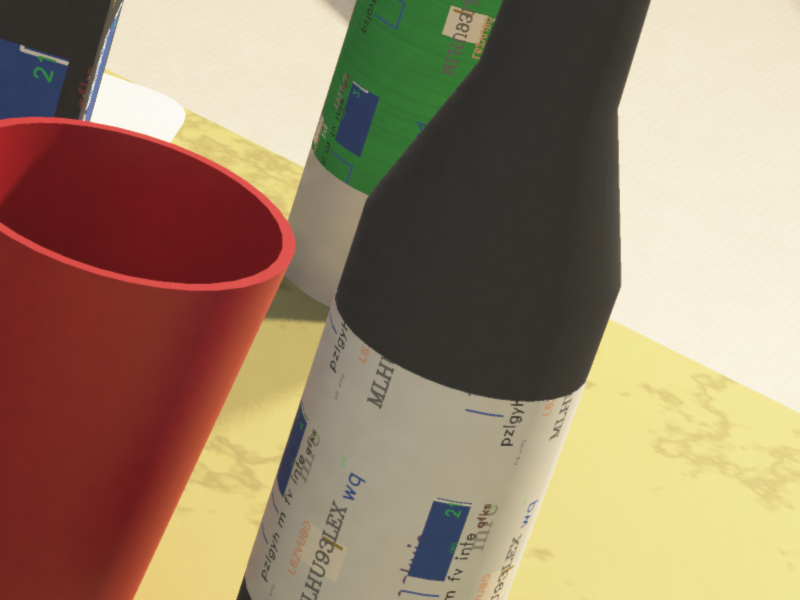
Give me the range from the camera to point (193, 146). A rough figure will do.
103cm
does point (546, 131) sit closer to the lens than point (48, 246) does
Yes
what depth is point (355, 517) at
A rough figure will do.
68cm
I'd like to know the distance between point (14, 237) and point (546, 131). A rough figure will do.
12cm
Give me the range from the camera to point (179, 341). A rough figure will do.
69cm
What's the distance between point (193, 146) and point (355, 517)? A rough figure will do.
37cm
What's the distance to point (26, 268) from the camera position? A rough figure will do.
68cm
Estimate the distance between the camera and point (14, 237). A rough figure will do.
68cm
